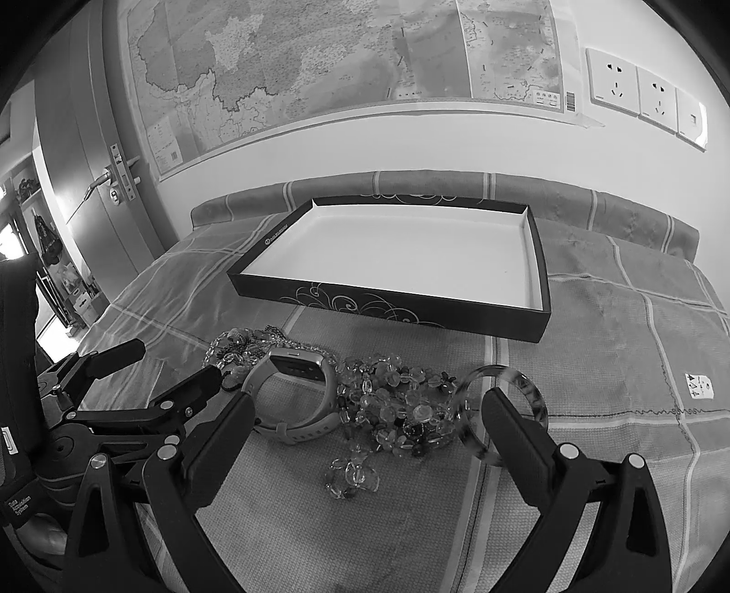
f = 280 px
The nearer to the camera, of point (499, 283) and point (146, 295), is point (499, 283).
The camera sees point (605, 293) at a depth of 191 millimetres.
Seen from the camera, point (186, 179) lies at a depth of 530 millimetres.
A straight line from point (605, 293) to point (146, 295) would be 589 millimetres long.
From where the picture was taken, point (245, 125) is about 398 millimetres away.
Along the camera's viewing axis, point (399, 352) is 196 millimetres out.
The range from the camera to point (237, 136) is 419 millimetres.
